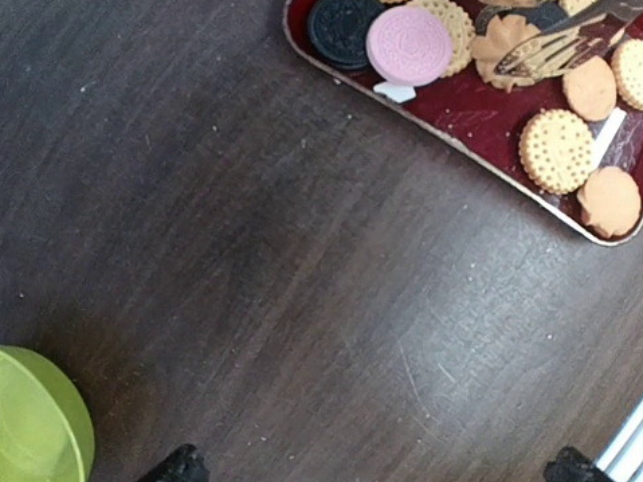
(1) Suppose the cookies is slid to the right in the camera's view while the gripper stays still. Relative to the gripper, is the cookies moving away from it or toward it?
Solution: Away from it.
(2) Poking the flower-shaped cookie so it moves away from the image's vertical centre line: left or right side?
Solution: Left.
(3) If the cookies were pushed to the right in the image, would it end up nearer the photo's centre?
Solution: No.
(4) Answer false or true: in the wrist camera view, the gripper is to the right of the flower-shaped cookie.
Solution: False.
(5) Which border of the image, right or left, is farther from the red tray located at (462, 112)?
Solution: Left.
